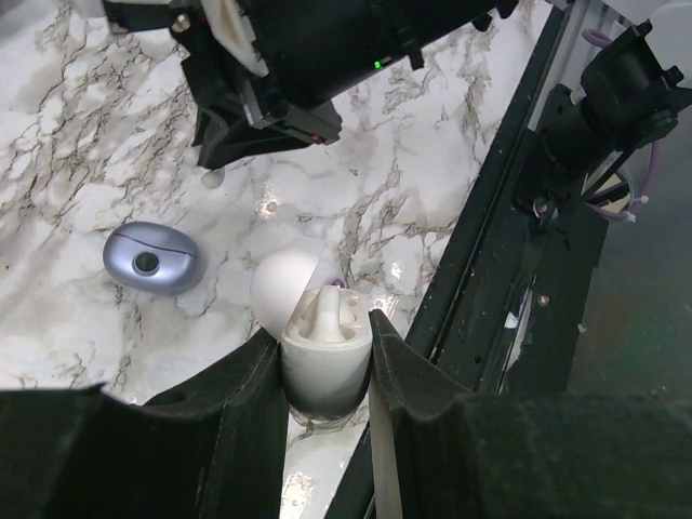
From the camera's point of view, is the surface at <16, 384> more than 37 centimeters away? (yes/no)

No.

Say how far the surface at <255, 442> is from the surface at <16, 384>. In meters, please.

About 0.271 meters.

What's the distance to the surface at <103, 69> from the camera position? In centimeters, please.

About 35.0 centimeters.

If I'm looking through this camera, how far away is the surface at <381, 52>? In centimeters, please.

About 18.8 centimeters.

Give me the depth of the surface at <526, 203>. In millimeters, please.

About 433 millimeters.

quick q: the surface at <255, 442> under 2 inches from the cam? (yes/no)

No.

